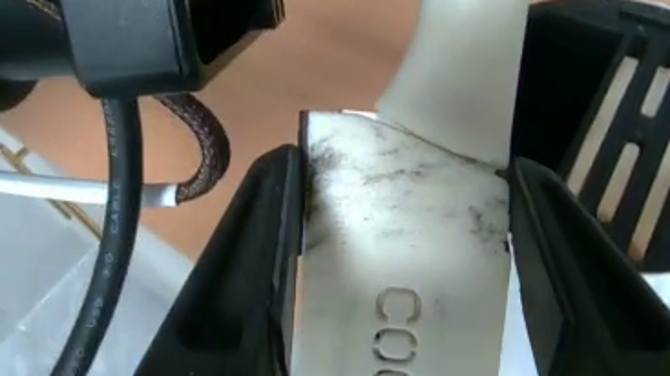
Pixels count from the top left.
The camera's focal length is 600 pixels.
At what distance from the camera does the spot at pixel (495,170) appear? ~13.3 cm
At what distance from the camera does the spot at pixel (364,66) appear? ~55.4 cm
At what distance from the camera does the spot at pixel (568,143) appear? ~24.0 cm
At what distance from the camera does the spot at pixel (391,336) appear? ~13.4 cm
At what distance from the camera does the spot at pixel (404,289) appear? ~13.3 cm
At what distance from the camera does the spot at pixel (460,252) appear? ~13.1 cm
